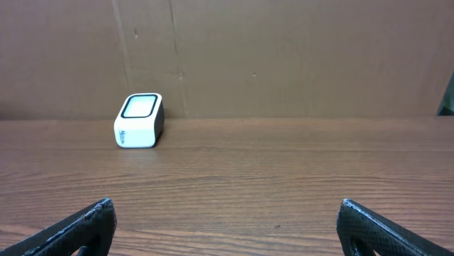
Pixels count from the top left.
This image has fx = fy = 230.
Q: Do you need to move left to be aligned with the small box at (139, 121)?
A: yep
Q: How far into the scene is the small box at (139, 121), counting from the camera? A rough figure will do.
A: 50 cm
